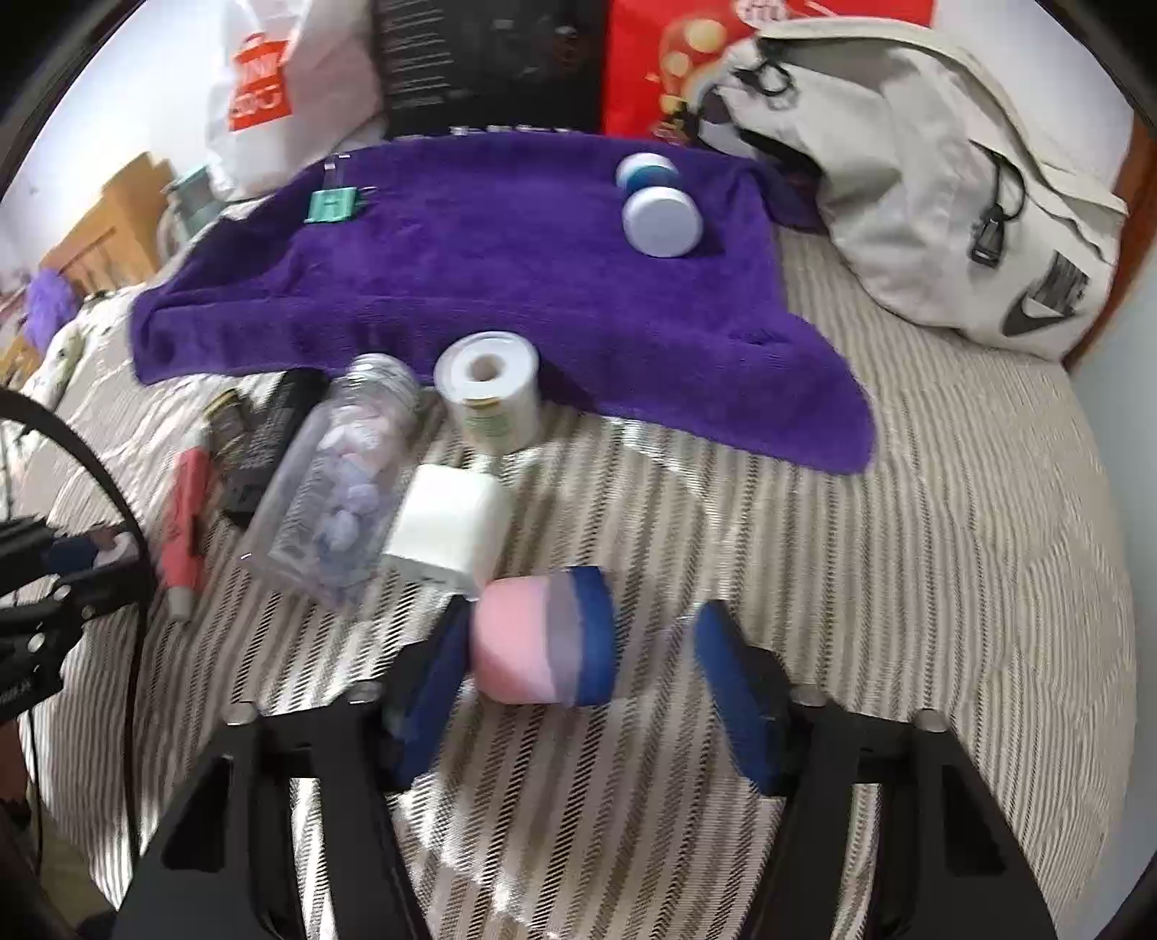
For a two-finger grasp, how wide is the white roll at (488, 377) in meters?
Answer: 0.029
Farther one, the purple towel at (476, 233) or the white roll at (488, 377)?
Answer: purple towel
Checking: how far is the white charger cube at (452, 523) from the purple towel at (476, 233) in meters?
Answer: 0.184
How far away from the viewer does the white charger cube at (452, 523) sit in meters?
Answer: 0.108
